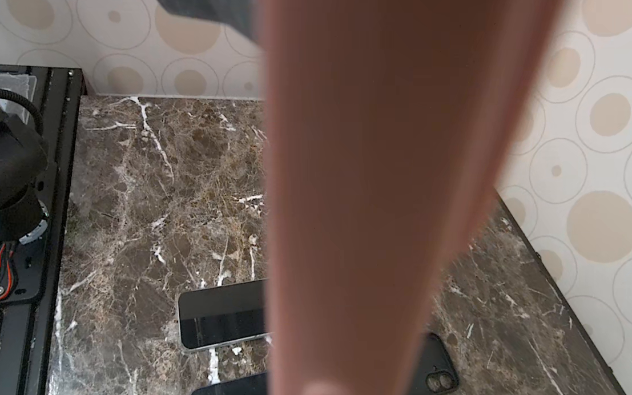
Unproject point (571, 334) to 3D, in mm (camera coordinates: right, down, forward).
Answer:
(388, 196, 564)

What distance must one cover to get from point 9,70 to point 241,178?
0.405m

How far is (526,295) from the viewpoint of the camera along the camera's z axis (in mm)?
590

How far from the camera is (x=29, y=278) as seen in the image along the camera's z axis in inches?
16.95

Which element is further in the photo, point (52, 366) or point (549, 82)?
point (549, 82)

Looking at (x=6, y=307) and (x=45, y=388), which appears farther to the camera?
(x=6, y=307)

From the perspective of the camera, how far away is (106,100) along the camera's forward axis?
64.5 cm

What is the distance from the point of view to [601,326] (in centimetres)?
58.3

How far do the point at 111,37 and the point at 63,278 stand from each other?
394 mm

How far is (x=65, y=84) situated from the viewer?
0.645 metres

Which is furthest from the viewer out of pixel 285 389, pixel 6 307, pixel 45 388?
pixel 6 307

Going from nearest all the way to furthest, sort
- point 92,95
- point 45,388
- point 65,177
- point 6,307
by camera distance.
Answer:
point 45,388, point 6,307, point 65,177, point 92,95

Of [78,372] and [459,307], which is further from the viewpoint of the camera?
[459,307]

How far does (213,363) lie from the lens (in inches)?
16.69

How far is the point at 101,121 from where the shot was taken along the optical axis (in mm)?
614

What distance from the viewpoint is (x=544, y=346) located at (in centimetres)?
54.0

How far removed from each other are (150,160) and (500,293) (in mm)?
569

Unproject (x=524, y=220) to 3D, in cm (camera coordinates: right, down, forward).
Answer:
(39.4, 4.3, 71.7)

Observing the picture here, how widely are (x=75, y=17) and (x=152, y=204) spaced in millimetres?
317

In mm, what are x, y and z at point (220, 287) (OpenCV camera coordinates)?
(-120, 109, 481)

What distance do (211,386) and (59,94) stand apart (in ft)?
1.655

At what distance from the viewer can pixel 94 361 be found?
400 millimetres

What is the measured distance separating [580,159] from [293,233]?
0.721 m
